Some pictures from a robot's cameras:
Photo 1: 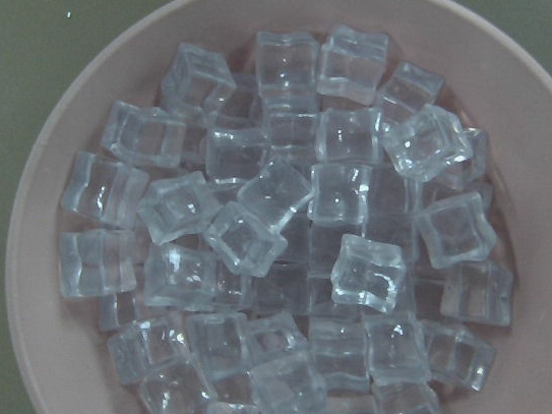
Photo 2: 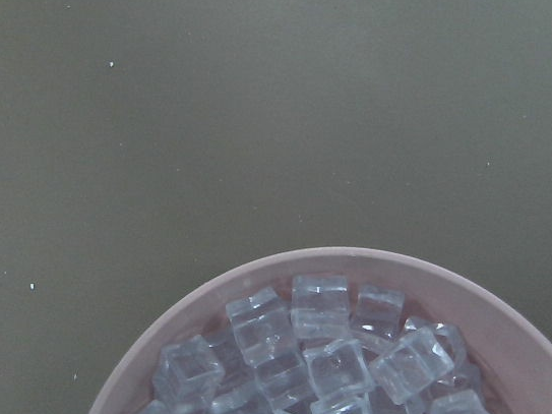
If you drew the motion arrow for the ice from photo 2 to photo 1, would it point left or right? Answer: left
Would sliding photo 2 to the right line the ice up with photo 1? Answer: no
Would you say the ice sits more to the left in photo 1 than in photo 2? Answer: yes
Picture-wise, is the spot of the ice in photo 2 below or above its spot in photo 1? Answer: below
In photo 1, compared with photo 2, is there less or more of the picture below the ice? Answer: more
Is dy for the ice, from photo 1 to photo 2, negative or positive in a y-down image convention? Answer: positive
